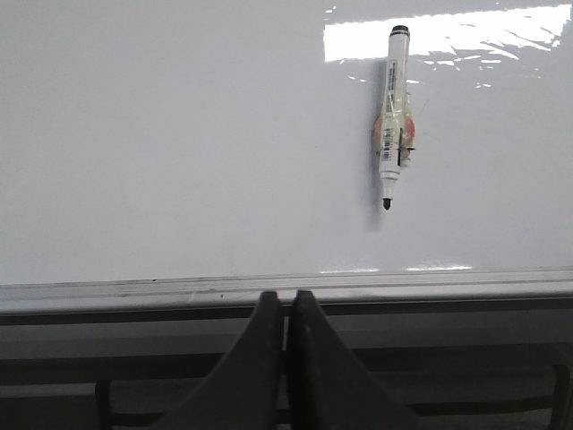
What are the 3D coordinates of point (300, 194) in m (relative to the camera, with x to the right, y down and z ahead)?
(0.010, -0.002, 0.325)

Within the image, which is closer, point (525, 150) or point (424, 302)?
point (424, 302)

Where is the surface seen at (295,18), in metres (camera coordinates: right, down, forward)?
(0.007, -0.144, 0.357)

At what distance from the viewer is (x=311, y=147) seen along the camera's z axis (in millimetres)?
333

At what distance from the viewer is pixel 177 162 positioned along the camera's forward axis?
1.085 feet

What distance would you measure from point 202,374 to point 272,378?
319 mm

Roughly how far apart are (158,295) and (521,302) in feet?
0.823

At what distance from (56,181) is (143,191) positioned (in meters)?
0.064

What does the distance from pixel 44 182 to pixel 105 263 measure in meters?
0.077

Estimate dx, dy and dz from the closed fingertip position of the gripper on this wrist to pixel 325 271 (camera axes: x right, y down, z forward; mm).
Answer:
(28, 20, 197)

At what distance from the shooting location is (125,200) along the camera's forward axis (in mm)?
324

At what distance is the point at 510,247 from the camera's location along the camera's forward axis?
31.7 cm

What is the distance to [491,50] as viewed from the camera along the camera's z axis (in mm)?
352

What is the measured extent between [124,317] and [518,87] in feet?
1.110

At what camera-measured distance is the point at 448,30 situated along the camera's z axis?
355mm

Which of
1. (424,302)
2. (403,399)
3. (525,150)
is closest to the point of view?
(424,302)

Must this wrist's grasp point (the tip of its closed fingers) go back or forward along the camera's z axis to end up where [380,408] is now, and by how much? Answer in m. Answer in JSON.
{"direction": "back", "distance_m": 0.049}

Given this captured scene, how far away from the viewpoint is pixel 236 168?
0.330 m

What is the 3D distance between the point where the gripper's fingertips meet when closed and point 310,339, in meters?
0.030

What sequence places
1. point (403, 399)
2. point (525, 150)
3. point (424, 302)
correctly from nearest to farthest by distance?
point (424, 302)
point (525, 150)
point (403, 399)

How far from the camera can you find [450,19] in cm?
35.7

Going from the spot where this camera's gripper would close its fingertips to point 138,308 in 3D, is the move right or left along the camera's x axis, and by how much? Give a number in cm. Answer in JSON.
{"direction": "left", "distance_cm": 10.1}

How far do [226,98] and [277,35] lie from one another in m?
0.067

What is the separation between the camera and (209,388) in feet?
0.233

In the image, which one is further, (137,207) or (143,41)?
(143,41)

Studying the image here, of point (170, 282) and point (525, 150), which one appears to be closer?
point (170, 282)

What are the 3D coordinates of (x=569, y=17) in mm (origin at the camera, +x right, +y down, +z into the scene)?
(228, -145, 358)
